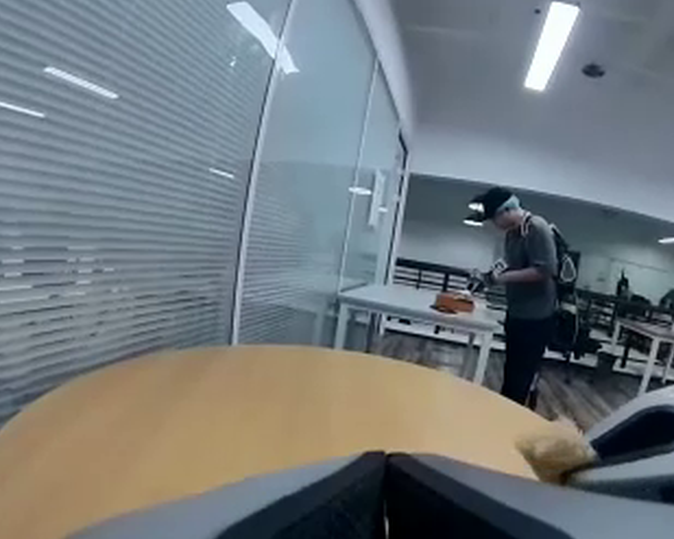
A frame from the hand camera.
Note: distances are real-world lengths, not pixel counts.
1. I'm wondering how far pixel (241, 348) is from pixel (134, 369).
311mm or so.
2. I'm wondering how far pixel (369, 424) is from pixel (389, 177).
2994mm or so.
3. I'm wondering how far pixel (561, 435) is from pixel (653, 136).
5252mm or so.
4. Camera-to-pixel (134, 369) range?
672mm, roughly.
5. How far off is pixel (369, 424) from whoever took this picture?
It's about 570mm away.
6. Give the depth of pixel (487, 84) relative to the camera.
Approximately 3768mm.
